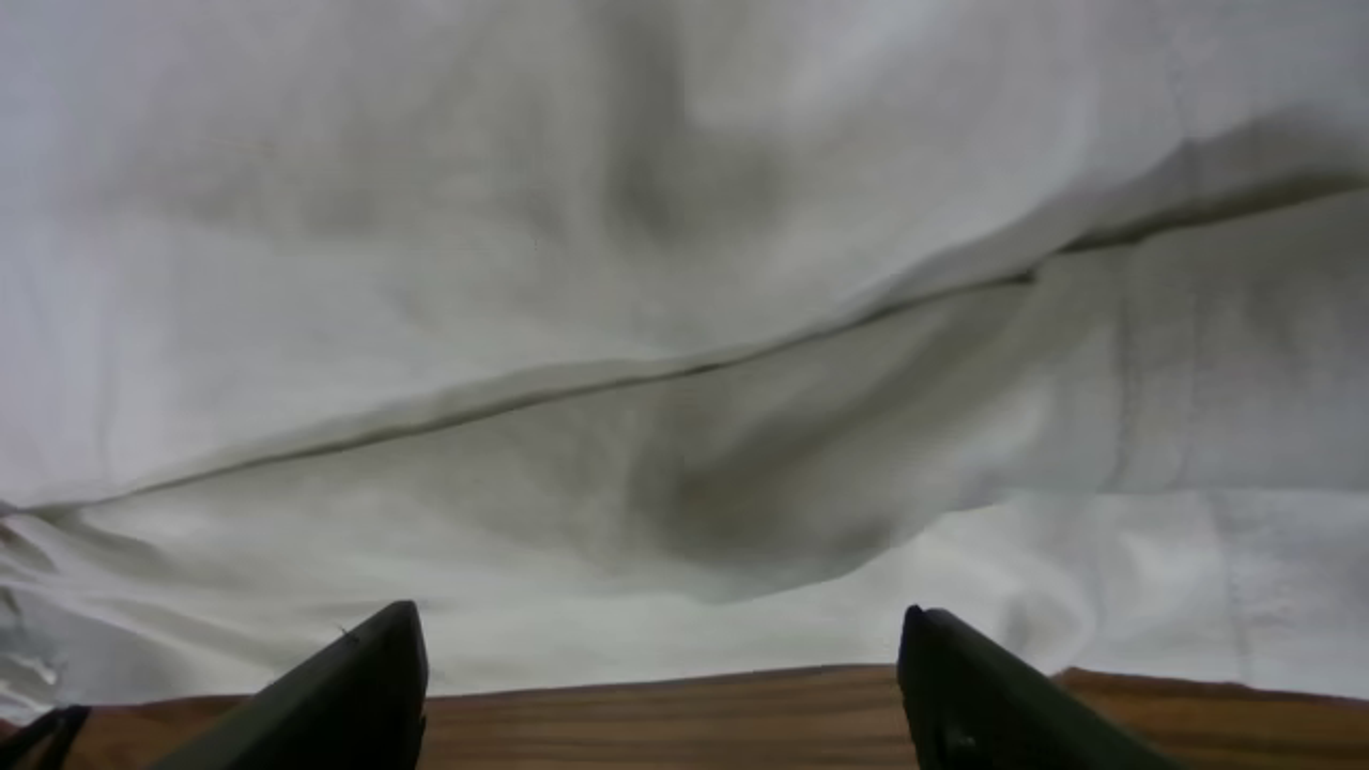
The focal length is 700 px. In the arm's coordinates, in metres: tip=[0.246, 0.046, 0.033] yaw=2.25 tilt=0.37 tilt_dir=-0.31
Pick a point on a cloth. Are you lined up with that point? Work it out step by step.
Cloth: pixel (454, 257)
Going straight down, the gripper lands at: (756, 428)
Error right in the image ~ -0.062 m
Error up in the image ~ 0.025 m
Image right, in the arm's axes = (cos(yaw), sin(yaw)) = (cos(2.25), sin(2.25)) = (-0.628, 0.778)
Image up, in the arm's axes = (-sin(yaw), cos(yaw)) = (-0.778, -0.628)
Move = error right * image right + error up * image up = -0.062 * (-0.628, 0.778) + 0.025 * (-0.778, -0.628) = (0.019, -0.064) m
New position = tip + move = (0.246, 0.046) + (0.019, -0.064) = (0.265, -0.018) m
Length of the move = sqrt(0.019**2 + (-0.064)**2) = 0.067 m
Lined up (within 0.02 m)? 0.067 >= 0.02, so no
